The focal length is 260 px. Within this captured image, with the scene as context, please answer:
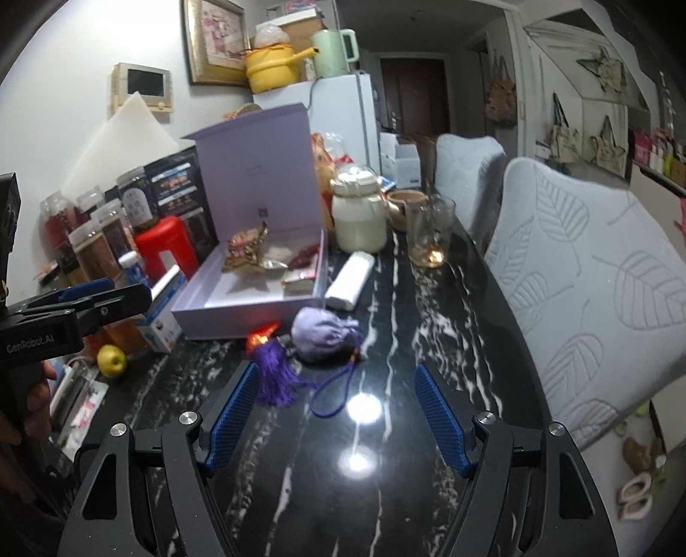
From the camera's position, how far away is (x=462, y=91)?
2363mm

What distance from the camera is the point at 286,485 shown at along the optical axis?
7.54 inches

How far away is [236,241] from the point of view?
0.429m

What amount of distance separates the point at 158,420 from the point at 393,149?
0.923m

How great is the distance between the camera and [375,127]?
0.935m

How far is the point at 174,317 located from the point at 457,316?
423mm

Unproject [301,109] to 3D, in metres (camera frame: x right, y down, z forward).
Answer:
(-0.060, -0.309, 0.366)

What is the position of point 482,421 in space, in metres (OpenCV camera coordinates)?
(0.049, 0.044, 0.072)

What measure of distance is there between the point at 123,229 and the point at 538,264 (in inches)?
26.17

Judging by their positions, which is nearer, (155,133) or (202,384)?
(202,384)

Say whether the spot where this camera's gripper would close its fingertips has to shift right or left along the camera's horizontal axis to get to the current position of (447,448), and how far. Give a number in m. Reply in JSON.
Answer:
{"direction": "right", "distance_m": 0.037}

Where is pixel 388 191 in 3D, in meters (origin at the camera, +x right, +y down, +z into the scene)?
(0.165, -0.328, 0.801)

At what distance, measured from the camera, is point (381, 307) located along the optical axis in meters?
0.374

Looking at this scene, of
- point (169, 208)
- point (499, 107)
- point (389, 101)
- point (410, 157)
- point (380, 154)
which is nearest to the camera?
point (169, 208)

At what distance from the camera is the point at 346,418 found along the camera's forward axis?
0.245 meters

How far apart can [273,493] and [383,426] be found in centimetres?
12.5

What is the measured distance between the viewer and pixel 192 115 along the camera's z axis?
25.66 inches

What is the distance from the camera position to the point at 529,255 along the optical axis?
350 mm

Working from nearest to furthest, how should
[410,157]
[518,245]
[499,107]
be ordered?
[518,245] < [410,157] < [499,107]

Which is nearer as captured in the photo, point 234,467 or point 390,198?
point 234,467

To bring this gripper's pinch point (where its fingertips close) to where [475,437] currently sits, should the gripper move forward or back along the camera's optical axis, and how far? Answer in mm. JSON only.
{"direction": "back", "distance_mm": 62}

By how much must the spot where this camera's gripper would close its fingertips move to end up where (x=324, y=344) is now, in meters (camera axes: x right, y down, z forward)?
(-0.016, 0.021, 0.163)

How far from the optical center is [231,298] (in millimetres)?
435

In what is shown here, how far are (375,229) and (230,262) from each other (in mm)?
256

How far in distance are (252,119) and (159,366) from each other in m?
0.433

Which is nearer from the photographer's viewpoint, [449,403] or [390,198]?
[449,403]

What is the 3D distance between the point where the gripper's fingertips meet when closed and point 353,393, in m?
0.157
